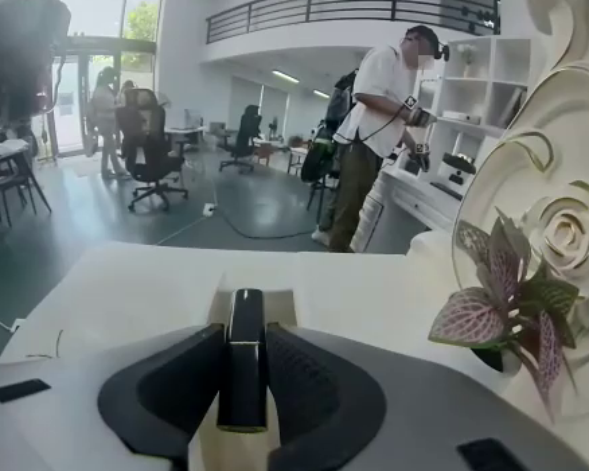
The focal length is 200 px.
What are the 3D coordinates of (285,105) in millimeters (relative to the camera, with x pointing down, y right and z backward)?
(-3236, -112, -4570)

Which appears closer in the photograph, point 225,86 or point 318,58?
point 318,58

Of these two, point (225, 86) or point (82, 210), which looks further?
point (225, 86)

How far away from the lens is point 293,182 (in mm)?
3477

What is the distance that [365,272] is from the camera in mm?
183

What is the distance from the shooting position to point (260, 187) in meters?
2.945

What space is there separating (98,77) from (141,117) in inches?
127.51

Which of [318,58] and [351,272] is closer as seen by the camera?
[351,272]

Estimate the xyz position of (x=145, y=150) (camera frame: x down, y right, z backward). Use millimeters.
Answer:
(-756, -1280, -1394)

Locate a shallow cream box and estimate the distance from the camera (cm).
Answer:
[279,306], 16.2 cm

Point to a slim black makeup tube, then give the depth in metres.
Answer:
[244,361], 0.098 metres

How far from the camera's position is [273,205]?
8.217ft

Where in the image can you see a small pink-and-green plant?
[510,312]

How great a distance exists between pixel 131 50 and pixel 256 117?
134.88 inches

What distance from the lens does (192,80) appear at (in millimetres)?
3648

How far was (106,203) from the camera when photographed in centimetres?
169.4

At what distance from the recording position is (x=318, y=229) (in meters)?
1.915

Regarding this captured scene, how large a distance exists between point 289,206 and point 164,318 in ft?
7.997

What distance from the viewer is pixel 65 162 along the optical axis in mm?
2315

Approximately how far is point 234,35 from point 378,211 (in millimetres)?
4638
